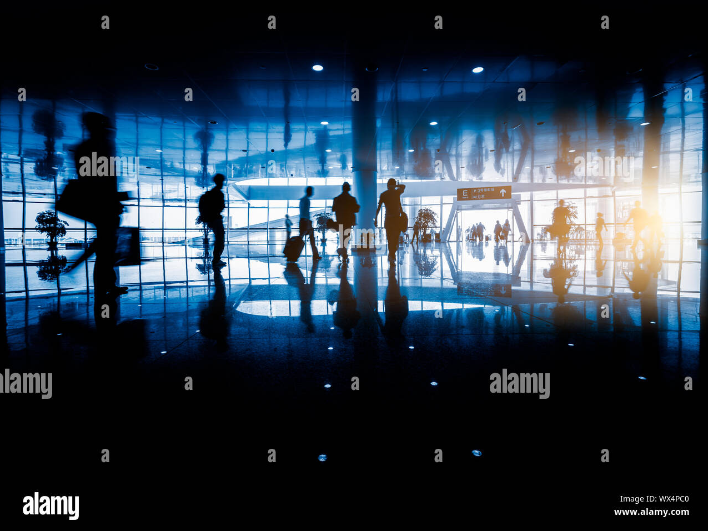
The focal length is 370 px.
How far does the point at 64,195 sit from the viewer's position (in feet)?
13.7

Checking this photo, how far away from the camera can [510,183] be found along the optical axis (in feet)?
102

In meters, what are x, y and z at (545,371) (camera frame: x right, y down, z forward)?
(1.00, 0.56, 1.93)

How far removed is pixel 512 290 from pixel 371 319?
2.35 m

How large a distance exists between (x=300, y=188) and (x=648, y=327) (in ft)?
102

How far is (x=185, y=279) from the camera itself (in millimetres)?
6051

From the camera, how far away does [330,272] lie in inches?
277

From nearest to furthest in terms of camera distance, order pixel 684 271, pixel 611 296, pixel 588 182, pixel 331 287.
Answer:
pixel 611 296
pixel 331 287
pixel 684 271
pixel 588 182

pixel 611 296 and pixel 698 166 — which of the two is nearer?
pixel 611 296

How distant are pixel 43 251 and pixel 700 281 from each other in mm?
27606

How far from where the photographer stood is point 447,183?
110 feet

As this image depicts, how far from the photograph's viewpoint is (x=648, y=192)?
2127cm

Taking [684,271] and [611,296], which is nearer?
[611,296]

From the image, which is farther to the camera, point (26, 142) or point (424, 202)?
point (424, 202)

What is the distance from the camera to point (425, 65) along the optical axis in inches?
298

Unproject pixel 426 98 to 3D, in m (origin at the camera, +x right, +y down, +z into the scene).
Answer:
(1.82, -4.21, 9.34)

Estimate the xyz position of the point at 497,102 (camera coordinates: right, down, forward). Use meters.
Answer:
(3.78, -4.30, 9.77)

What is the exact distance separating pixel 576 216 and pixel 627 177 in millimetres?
9843

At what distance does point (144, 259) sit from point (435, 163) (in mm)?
13219

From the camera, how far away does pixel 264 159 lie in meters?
16.4

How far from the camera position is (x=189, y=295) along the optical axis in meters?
4.44

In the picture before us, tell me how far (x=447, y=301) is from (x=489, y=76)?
661cm

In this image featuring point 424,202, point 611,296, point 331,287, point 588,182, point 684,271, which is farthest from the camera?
point 424,202
